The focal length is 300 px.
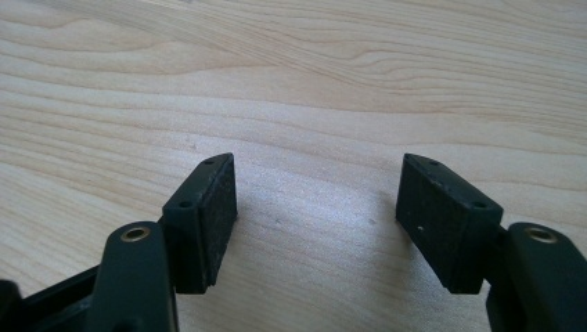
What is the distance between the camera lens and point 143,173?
0.12 metres

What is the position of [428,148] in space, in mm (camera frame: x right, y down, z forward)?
(55, -7, 122)

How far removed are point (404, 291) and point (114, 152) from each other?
11.9 cm

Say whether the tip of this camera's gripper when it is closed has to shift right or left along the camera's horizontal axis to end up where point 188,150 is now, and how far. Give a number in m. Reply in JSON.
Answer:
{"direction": "left", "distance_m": 0.051}

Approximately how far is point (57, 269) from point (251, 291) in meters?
0.07

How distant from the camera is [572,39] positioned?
154 mm

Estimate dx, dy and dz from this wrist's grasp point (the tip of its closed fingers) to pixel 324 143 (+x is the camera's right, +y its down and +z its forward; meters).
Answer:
(0.004, -0.016, 0.010)

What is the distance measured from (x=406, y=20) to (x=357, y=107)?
6.8cm

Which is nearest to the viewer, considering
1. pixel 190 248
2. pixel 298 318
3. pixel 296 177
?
pixel 190 248

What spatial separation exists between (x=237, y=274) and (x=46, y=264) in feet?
0.21

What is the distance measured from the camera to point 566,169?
118mm

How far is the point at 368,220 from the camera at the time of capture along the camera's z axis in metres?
0.11

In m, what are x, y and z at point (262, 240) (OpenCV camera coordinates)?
(-0.011, 0.026, 0.103)

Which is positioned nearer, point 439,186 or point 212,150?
point 439,186

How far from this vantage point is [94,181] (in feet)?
0.37

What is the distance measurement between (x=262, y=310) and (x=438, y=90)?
11.8cm

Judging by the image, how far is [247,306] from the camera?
0.09 metres

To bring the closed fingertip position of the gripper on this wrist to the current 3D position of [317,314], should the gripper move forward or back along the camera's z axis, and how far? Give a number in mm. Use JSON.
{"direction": "back", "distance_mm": 20}

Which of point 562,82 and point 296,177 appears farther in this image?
point 562,82

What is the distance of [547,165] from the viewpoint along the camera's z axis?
119 millimetres

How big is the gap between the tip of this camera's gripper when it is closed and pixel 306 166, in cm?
0.9

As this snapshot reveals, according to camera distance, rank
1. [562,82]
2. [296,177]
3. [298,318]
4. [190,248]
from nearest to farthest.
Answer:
1. [190,248]
2. [298,318]
3. [296,177]
4. [562,82]

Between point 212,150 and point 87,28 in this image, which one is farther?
point 87,28

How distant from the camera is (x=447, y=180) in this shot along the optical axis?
7.6cm

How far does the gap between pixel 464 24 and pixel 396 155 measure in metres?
0.10

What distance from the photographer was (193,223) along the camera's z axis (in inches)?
2.53

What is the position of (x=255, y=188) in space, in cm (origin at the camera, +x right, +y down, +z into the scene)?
(-1.4, 0.9, 11.3)
